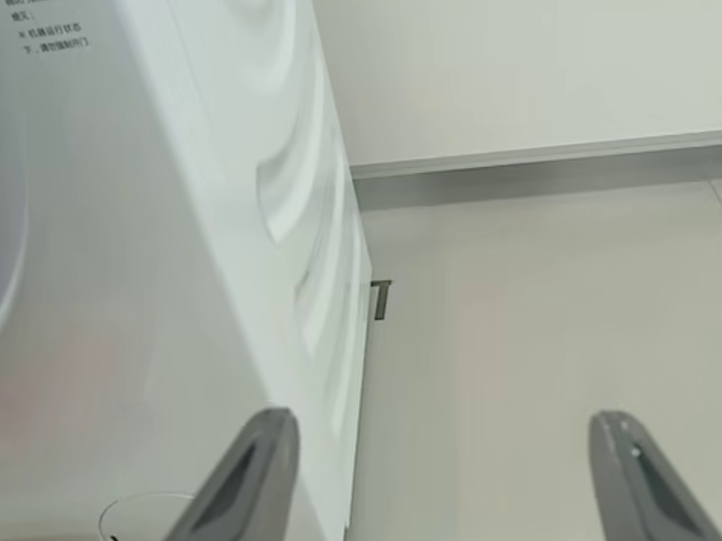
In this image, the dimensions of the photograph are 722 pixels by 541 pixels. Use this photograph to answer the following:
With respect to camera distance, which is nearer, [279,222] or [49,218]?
[49,218]

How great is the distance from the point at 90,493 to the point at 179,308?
0.174 m

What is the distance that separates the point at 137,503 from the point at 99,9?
31.5 centimetres

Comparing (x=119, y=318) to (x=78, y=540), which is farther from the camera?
(x=78, y=540)

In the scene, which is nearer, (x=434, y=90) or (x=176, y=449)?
(x=176, y=449)

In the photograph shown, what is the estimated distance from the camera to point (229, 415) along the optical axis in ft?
1.460

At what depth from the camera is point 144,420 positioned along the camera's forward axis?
0.449 m

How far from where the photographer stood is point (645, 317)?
0.760 metres

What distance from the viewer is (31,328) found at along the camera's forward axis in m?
0.411

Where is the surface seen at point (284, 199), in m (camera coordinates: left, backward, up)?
(0.052, -0.532, 0.048)

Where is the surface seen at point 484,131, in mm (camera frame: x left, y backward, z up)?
(-155, -951, 172)

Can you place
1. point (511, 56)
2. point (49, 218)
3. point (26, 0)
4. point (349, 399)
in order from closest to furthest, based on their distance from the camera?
point (26, 0) → point (49, 218) → point (349, 399) → point (511, 56)

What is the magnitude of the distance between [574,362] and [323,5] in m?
0.483

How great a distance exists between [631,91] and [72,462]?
2.435 ft

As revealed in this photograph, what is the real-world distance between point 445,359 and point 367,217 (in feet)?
1.089

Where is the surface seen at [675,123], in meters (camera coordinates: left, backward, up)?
(-0.386, -0.919, 0.180)

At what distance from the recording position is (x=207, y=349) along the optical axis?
41.7cm

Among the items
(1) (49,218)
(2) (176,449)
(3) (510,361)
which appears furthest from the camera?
(3) (510,361)

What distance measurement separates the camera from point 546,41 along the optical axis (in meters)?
0.878

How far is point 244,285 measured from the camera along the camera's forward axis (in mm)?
414

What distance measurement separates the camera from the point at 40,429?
0.456m

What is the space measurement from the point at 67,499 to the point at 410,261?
0.532 m

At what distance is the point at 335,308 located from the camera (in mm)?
641
